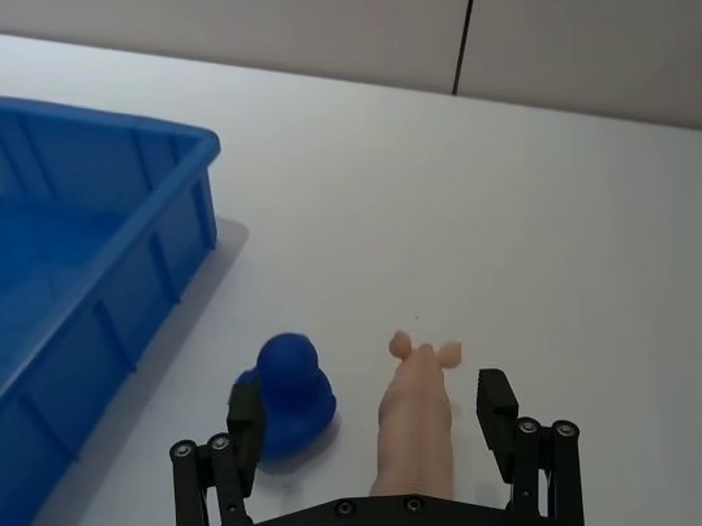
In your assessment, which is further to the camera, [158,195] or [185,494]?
[158,195]

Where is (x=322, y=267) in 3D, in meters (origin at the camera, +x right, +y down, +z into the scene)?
(-0.017, 0.003, 0.311)

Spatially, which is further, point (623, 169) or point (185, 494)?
point (623, 169)

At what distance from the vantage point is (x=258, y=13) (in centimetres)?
49.0

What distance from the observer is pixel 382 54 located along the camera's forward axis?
0.491 metres

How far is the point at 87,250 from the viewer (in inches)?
12.29

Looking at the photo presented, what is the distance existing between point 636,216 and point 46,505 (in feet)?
1.259

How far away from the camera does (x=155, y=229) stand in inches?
9.40

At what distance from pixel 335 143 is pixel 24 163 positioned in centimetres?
21.9

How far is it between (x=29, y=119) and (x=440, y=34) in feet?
1.124

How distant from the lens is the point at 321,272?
308 millimetres

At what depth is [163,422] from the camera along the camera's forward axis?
231 mm

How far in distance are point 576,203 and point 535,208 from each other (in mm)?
33

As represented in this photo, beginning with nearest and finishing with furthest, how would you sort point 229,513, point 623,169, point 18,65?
point 229,513
point 623,169
point 18,65

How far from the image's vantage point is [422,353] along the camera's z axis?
0.715 ft

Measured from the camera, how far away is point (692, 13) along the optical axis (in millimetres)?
406

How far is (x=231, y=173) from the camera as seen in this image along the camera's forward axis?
379 millimetres

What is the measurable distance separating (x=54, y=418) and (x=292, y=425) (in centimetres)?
9.1

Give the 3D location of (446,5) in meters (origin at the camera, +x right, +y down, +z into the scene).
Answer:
(0.084, -0.228, 0.449)

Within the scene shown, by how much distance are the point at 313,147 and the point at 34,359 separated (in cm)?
28.2

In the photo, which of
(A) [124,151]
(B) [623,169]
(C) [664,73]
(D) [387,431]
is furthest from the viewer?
(C) [664,73]

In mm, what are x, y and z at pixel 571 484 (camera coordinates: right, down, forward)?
(59, 60, 137)

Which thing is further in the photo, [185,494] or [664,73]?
[664,73]
